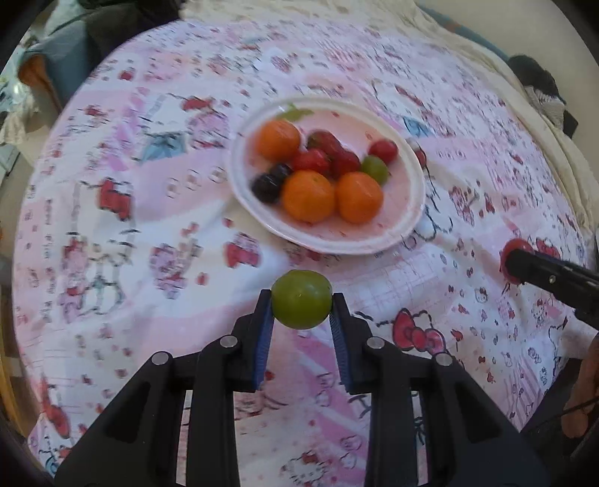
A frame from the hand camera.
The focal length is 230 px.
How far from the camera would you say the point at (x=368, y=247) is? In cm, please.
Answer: It's about 17.1 centimetres away.
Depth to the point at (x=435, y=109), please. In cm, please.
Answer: 29.7 centimetres or so.
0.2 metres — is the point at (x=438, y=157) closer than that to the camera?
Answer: No
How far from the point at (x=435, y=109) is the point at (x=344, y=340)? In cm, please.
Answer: 40.0 centimetres or so.
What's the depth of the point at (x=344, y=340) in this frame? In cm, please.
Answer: Its depth is about 8.2 centimetres.
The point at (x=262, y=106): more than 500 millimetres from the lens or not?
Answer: No
